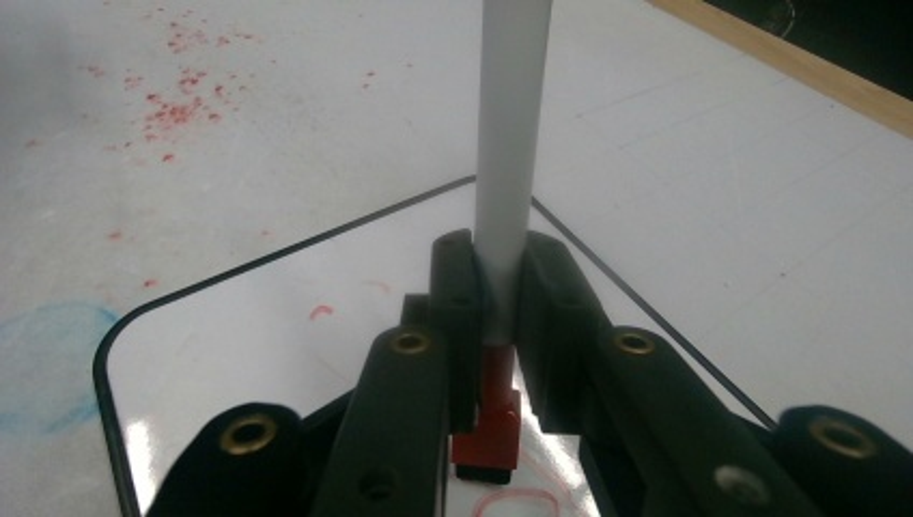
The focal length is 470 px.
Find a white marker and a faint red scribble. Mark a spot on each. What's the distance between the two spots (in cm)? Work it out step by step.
White marker: pixel (498, 205), depth ≈ 9.0 cm
Faint red scribble: pixel (321, 311), depth ≈ 15.2 cm
Offset in the image plane ≈ 5.8 cm
Depth offset = 15.2 - 9.0 = 6.2 cm
Total distance = √(offset in the image plane² + depth offset²) = √(5.8² + 6.2²) = 8.5 cm
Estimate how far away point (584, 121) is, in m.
0.239
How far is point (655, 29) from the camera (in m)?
0.315
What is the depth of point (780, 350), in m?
0.159
